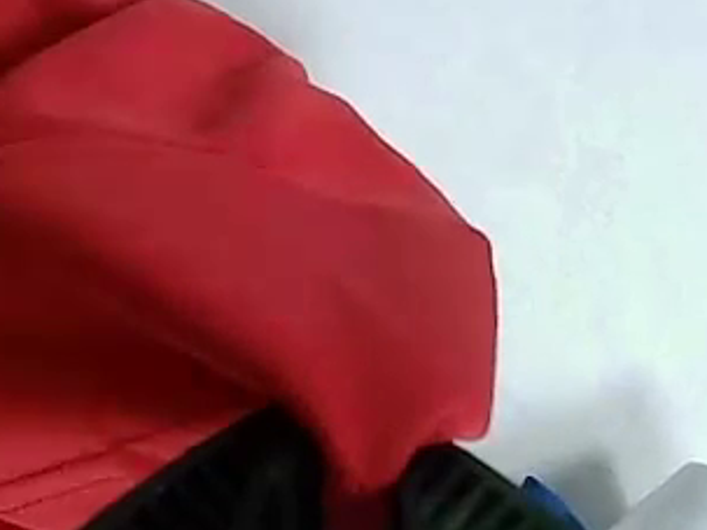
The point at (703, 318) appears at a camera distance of 30.3 centimetres.
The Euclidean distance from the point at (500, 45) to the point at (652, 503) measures 12.8 centimetres.
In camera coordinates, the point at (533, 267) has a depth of 28.7 centimetres.
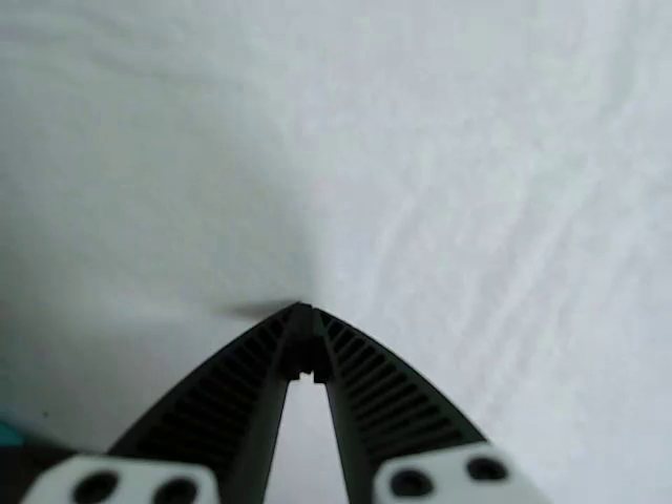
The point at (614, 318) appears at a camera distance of 12.6 centimetres.
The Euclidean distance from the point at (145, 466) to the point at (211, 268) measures 5.4 centimetres.
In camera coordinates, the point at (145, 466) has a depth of 7.2 centimetres.
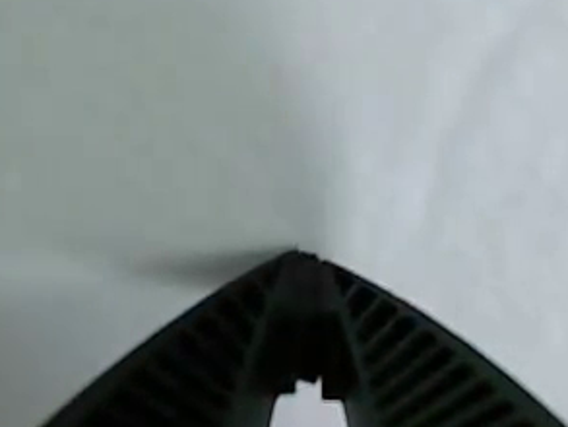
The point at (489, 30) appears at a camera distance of 10.4 centimetres.
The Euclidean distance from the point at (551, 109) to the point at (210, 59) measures 4.4 centimetres.
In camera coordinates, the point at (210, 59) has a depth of 10.8 centimetres.
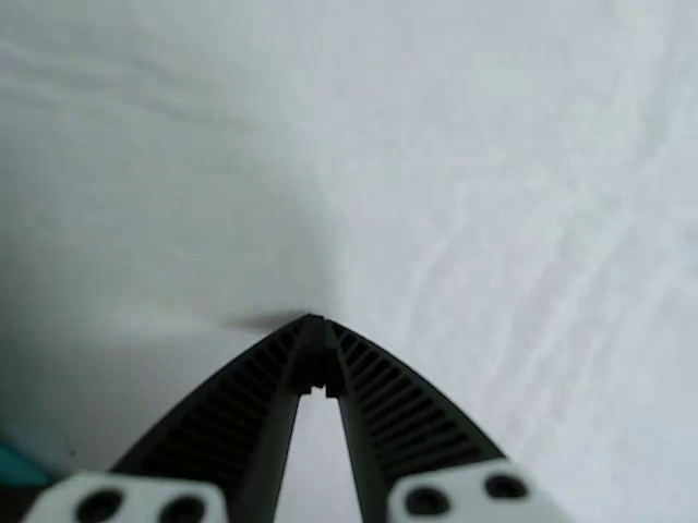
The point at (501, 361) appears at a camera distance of 12.8 centimetres.
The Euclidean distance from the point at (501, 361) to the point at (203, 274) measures 7.9 centimetres.
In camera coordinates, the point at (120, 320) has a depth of 12.5 centimetres.
